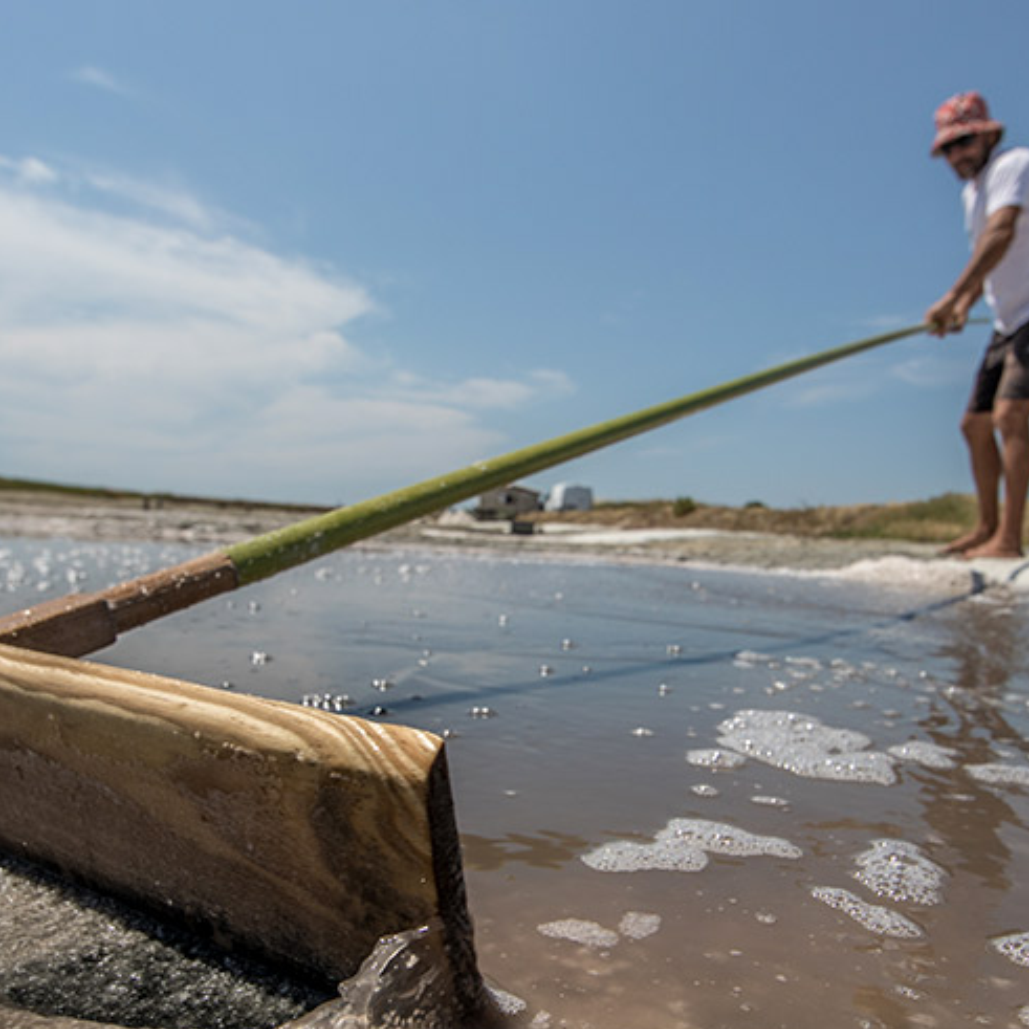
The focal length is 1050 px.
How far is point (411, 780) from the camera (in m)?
0.880
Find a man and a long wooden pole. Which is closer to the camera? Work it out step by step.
Man: at (1017, 311), depth ≈ 362.3 cm
Long wooden pole: at (357, 518), depth ≈ 180.0 cm
Compare the depths: 180.0 < 362.3
Closer to the camera: long wooden pole
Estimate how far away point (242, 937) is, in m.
1.002
